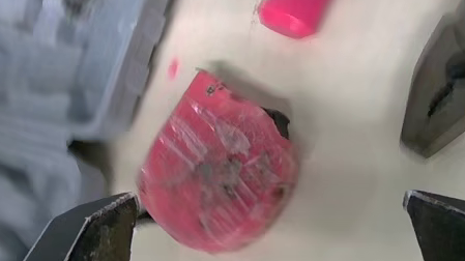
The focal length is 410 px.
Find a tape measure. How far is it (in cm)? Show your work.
Position in the image: (216, 176)
Edges: (178, 242), (260, 106)
Size in the image = sqrt((260 - 178)**2 + (242 - 106)**2) = 159 px
Physical size ~ 5.8 cm
Depth = focal length * physical size / size in the image = 410 * 5.8 / 159 = 15.0 cm
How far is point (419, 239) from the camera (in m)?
0.097
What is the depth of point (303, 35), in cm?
15.2
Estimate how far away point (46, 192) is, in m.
0.187
